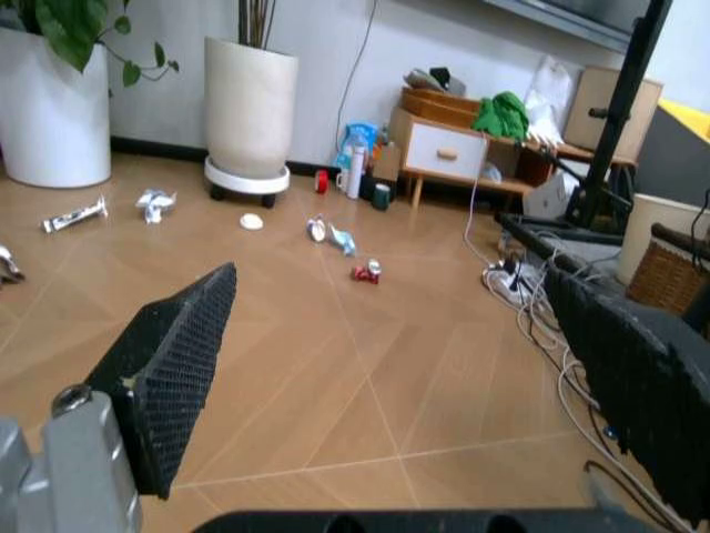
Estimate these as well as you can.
From this vantage point, how far off is point (407, 49)?
2.11 m.

Need depth of point (486, 104) from the camera.
2.17 m.

nearer the camera? point (556, 66) or point (379, 354)
Point (379, 354).

Let me know the depth of point (27, 159).
1.32 m.

What's the z-distance of point (493, 419) from the camera?
0.88 m.

